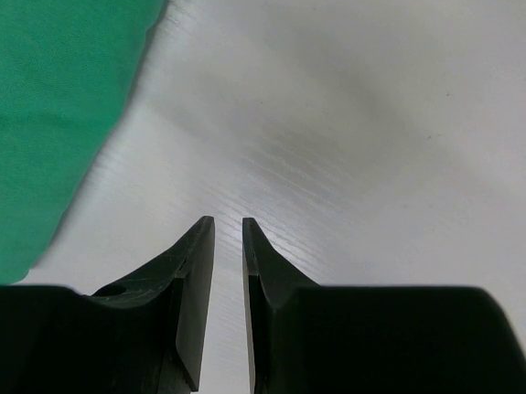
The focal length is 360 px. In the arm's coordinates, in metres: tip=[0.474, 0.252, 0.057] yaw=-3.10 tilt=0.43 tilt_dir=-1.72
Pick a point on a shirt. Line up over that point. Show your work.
Shirt: at (23, 99)
Where the gripper would land: (224, 182)
Error right in the image ≈ -0.081 m
Error up in the image ≈ 0.048 m
Image right, in the arm's axes = (cos(yaw), sin(yaw)) = (cos(-3.10), sin(-3.10)) = (-0.999, -0.042)
Image up, in the arm's axes = (-sin(yaw), cos(yaw)) = (0.042, -0.999)
Move = error right × image right + error up × image up = -0.081 × (-0.999, -0.042) + 0.048 × (0.042, -0.999) = (0.083, -0.045) m
Goal = tip + move = (0.474, 0.252) + (0.083, -0.045) = (0.557, 0.207) m
Distance to move = √(0.083² + (-0.045)²) = 0.094 m
Lined up before moving (within 0.02 m)? 0.094 ≥ 0.02, so no
